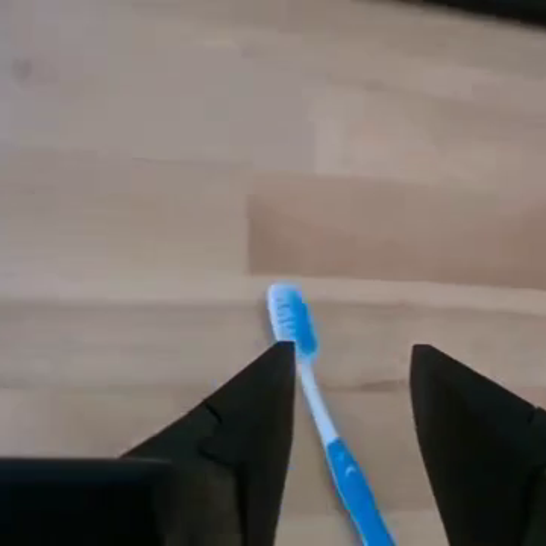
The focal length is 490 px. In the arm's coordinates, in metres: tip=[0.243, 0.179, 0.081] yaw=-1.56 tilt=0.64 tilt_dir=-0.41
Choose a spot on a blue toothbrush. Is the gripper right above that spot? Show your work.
Blue toothbrush: pixel (317, 401)
Spot straight below the gripper: (267, 375)
Error right in the image ≈ 0.021 m
Error up in the image ≈ -0.010 m
Image right, in the arm's axes = (cos(yaw), sin(yaw)) = (cos(-1.56), sin(-1.56)) = (0.011, -1.000)
Image up, in the arm's axes = (-sin(yaw), cos(yaw)) = (1.000, 0.011)
Move = error right × image right + error up × image up = 0.021 × (0.011, -1.000) + (-0.010) × (1.000, 0.011) = (-0.010, -0.021) m
New position = tip + move = (0.243, 0.179) + (-0.010, -0.021) = (0.233, 0.158) m
Length of the move = √((-0.010)² + (-0.021)²) = 0.023 m
Lined up (within 0.02 m)? 0.023 ≥ 0.02, so no
